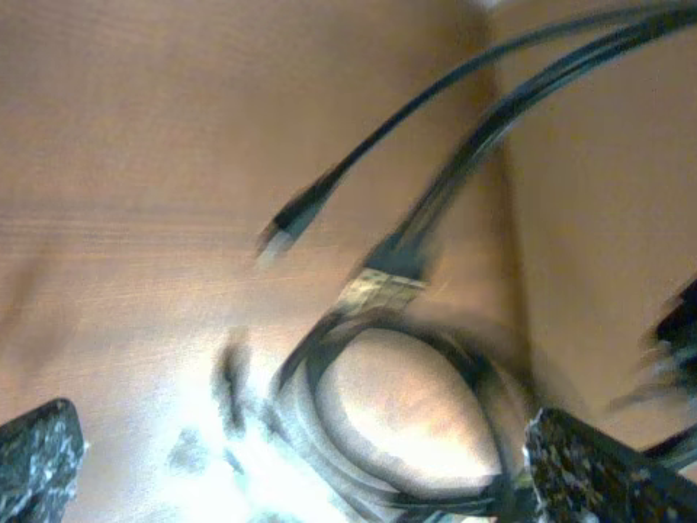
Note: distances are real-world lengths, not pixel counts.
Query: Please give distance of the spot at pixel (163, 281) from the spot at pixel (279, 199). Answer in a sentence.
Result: distance from the spot at pixel (163, 281) to the spot at pixel (279, 199) is roughly 14.4 cm
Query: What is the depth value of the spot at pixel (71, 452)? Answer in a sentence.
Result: The spot at pixel (71, 452) has a depth from the camera of 8.7 cm.
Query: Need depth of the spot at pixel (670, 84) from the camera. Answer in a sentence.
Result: The distance between the camera and the spot at pixel (670, 84) comes out to 71.7 cm.
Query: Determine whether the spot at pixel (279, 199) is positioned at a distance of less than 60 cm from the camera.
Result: yes
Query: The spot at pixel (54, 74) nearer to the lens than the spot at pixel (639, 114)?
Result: yes
